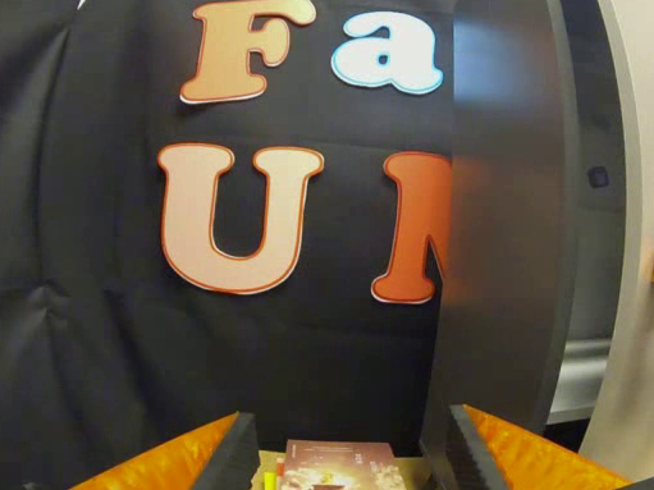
Between the spot at (426, 466) and the spot at (123, 484), how far is it in metres? Just the number.
0.77
Between the spot at (7, 285) and the spot at (124, 401), how far is it in metres? Just the number.
0.37
Between the spot at (64, 88) and the spot at (594, 187), how far is it in metres? Just the number.
1.06
Of the spot at (510, 415) and the spot at (124, 401), which sits deeper in the scene?
spot at (124, 401)
Guess how far the spot at (64, 88) is from the lens. Measure in metres. Just the number.
0.69
I want the one farther from the camera, the spot at (594, 187) or the spot at (123, 484).
spot at (594, 187)
Please report the distance between the lens and the spot at (7, 285). Measure in metres. Just the number.
0.59
